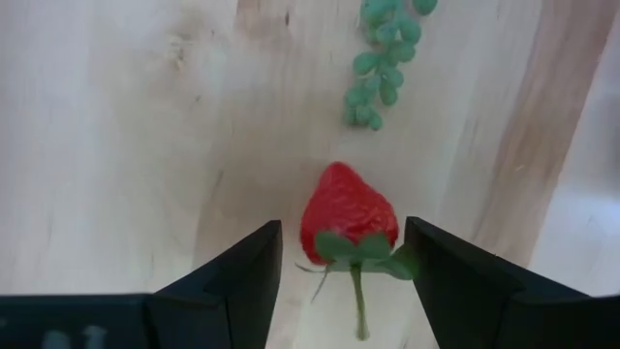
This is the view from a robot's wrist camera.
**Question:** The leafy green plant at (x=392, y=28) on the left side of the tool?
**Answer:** no

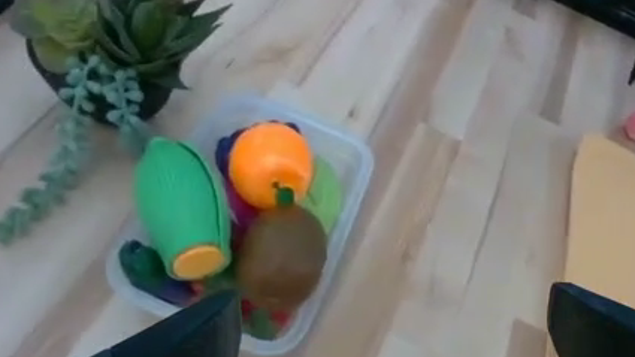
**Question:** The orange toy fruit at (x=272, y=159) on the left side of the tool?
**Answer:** yes

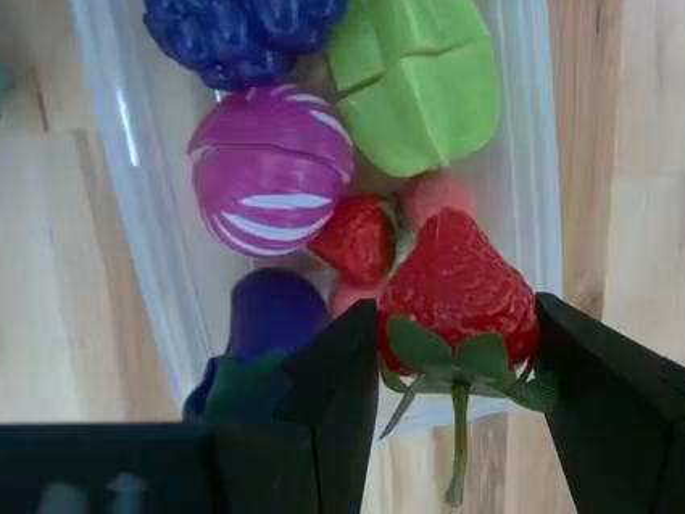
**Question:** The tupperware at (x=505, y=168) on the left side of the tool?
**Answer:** no

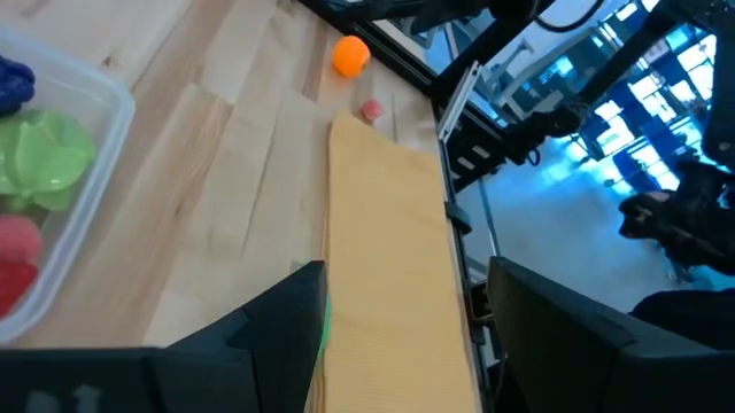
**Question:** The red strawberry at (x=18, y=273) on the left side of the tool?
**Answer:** yes

